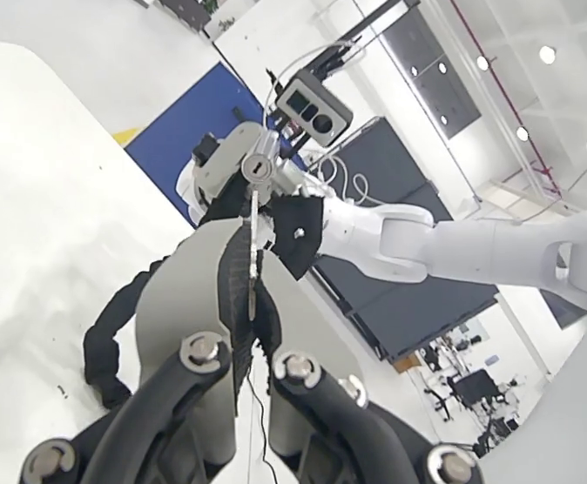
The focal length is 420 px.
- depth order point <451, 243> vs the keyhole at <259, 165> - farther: Point <451, 243>
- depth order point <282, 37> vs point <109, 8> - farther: Point <282, 37>
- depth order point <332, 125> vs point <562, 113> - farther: Point <562, 113>
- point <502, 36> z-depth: 5.8 metres
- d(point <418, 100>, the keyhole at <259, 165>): 6.8 metres
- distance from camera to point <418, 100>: 6.5 metres
